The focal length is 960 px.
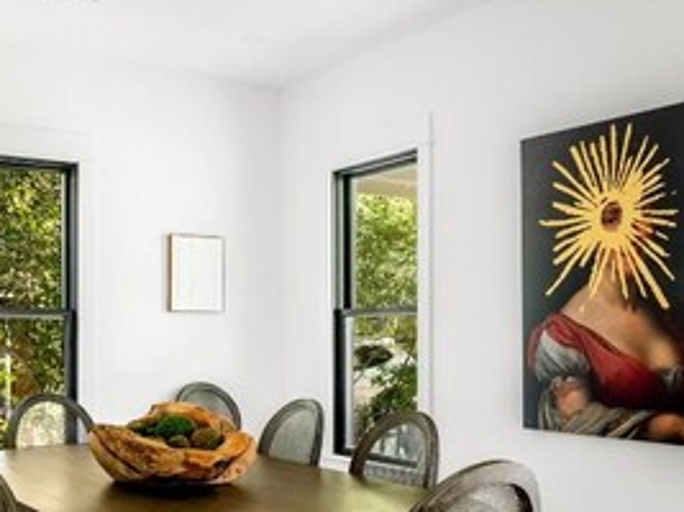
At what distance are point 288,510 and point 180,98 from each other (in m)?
3.38

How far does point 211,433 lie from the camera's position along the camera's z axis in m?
3.01

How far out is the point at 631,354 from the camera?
359 centimetres

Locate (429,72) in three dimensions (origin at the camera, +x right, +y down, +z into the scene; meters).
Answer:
(0.42, -0.89, 4.80)

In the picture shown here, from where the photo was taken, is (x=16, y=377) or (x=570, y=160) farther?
(x=16, y=377)

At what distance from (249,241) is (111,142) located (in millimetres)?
1013

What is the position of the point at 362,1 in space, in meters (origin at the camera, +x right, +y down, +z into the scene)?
(0.08, -1.14, 4.41)

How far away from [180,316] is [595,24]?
270 cm

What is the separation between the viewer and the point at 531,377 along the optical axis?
4.03m

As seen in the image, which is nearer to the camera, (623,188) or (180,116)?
(623,188)

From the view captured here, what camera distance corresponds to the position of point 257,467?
342 cm

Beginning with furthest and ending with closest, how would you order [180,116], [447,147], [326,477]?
1. [180,116]
2. [447,147]
3. [326,477]

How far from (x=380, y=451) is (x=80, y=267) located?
186 cm

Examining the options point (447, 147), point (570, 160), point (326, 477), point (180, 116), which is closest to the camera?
point (326, 477)

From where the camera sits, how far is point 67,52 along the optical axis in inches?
199

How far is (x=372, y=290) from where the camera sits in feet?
17.2

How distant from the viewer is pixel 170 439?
2.96 metres

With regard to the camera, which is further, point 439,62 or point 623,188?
point 439,62

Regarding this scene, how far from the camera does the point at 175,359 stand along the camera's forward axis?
210 inches

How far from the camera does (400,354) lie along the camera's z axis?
5.03 m

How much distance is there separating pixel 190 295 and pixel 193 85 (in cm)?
121

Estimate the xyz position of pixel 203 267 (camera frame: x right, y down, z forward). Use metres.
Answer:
(-0.80, 0.07, 5.47)

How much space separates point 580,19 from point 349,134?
160 cm
